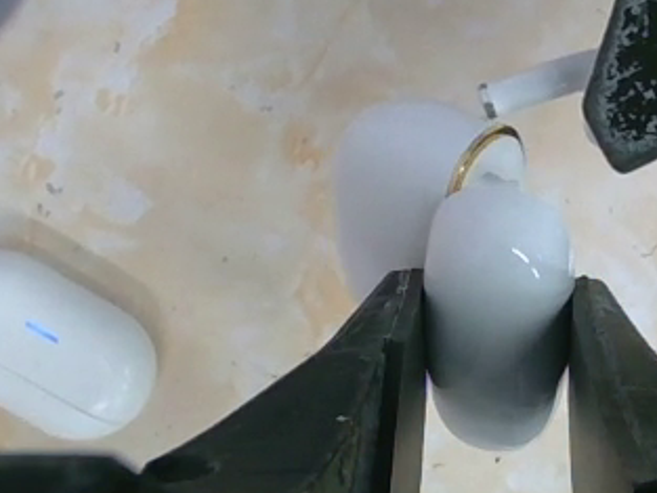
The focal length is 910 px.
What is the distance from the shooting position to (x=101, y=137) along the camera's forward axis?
288mm

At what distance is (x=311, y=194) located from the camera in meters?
0.289

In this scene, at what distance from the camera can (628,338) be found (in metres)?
0.109

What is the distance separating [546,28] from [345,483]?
23.4 centimetres

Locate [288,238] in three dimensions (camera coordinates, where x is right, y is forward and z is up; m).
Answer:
(-0.011, 0.290, 0.003)

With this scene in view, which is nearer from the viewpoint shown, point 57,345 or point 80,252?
point 57,345

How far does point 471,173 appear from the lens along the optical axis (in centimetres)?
14.0

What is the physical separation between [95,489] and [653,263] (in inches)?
10.88

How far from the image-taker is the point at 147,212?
290mm

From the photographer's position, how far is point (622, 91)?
0.123m

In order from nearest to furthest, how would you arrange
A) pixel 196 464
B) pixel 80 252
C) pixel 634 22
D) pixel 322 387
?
pixel 196 464 → pixel 322 387 → pixel 634 22 → pixel 80 252

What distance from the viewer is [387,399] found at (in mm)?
99

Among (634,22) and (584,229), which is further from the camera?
(584,229)

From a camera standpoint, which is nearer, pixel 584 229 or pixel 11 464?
pixel 11 464

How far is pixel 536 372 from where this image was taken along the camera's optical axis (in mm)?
130

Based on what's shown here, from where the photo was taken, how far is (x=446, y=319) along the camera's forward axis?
0.424 feet

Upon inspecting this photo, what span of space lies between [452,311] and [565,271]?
18 mm

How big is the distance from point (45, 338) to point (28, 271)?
0.81 inches

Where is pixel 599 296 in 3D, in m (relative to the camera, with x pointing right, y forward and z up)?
(0.039, 0.127, -0.007)

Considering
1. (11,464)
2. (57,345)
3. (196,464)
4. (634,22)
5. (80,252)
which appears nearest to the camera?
(11,464)

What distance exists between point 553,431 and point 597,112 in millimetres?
192

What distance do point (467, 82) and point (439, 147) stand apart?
0.150 m

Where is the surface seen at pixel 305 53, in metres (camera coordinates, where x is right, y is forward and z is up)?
(-0.006, 0.283, 0.060)
